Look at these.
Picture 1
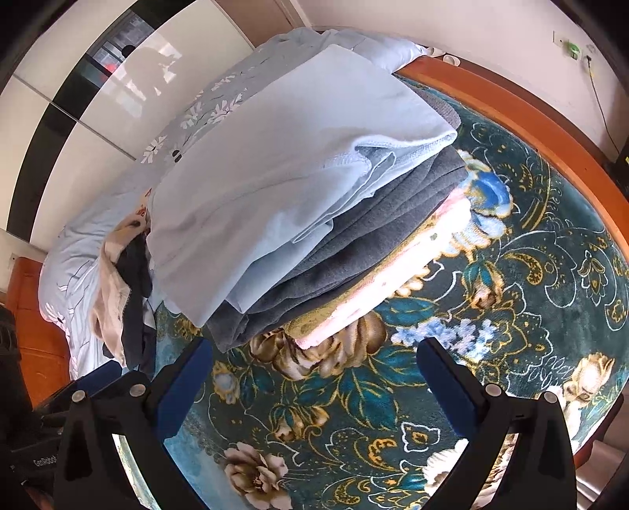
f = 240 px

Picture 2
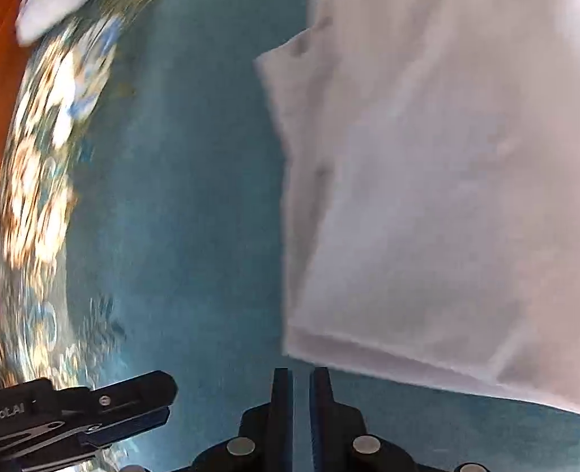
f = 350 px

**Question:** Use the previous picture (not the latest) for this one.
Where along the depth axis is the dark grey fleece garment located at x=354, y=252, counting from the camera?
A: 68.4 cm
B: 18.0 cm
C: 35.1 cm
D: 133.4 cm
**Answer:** B

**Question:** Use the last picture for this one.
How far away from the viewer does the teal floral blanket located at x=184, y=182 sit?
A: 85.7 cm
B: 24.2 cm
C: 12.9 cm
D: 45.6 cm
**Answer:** B

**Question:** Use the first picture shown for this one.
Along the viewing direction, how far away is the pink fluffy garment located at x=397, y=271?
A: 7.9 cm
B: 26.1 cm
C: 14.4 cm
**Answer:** B

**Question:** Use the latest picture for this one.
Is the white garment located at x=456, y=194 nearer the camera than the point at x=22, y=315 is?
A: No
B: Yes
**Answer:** B

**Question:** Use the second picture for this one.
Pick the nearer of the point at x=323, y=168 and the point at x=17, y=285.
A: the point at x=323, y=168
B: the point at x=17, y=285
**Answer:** A

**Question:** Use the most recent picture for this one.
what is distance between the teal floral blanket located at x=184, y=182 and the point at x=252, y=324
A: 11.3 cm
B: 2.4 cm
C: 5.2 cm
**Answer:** A

